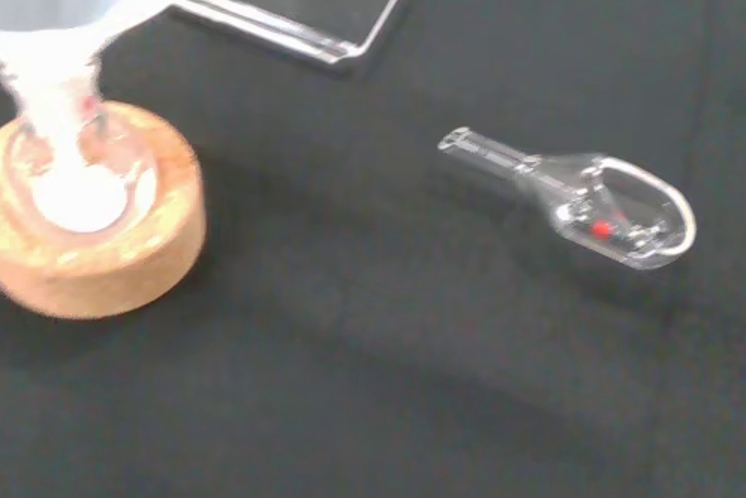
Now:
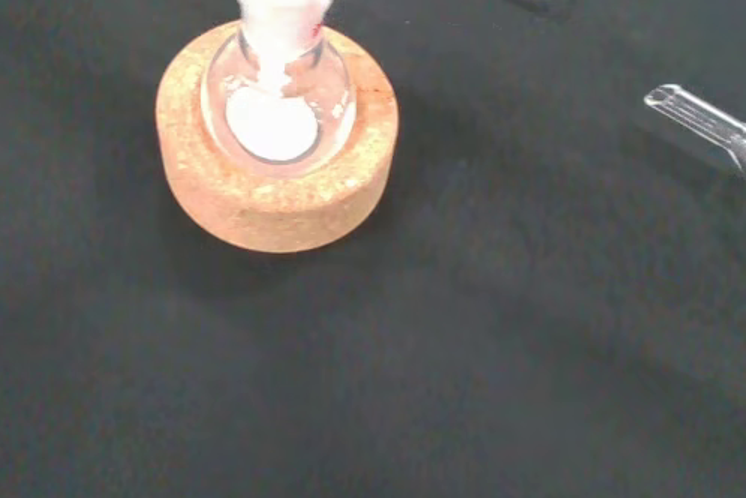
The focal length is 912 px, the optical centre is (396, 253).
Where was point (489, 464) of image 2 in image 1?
[310, 491]
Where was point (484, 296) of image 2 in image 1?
[301, 336]
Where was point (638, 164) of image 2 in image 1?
[441, 203]
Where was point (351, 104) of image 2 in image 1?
[148, 171]
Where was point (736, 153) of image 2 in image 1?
[522, 184]
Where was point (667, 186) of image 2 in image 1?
[468, 220]
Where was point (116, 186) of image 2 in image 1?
out of view
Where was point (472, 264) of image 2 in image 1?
[288, 309]
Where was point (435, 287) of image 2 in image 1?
[253, 333]
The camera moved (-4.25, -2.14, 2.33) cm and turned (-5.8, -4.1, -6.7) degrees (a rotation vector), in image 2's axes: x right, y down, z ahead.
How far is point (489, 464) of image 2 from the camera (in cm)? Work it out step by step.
In image 1: (310, 491)
Lens distortion: small
With the camera's turn undone = (310, 491) rotated by (5.8, 4.1, 6.7) degrees = (355, 386)
Disparity in x = 355 − 489 = -134 px
Pixels from centre = 355 − 396 = -41 px
Depth = (focal length × move right − pixels from centre × move ahead) ÷ disparity = (912 × (-4.25) − (-41) × 2.33) ÷ (-134) = (-3876 − (-95.53)) ÷ (-134) = -3780.47 ÷ (-134) = 28.2 cm
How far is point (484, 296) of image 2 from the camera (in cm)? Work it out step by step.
In image 1: (301, 336)
Lens distortion: small
With the camera's turn undone = (301, 336) rotated by (5.8, 4.1, 6.7) degrees = (363, 236)
Disparity in x = 363 − 484 = -121 px
Pixels from centre = 363 − 396 = -33 px
Depth = (focal length × move right − pixels from centre × move ahead) ÷ disparity = (912 × (-4.25) − (-33) × 2.33) ÷ (-121) = (-3876 − (-76.89)) ÷ (-121) = -3799.11 ÷ (-121) = 31.4 cm
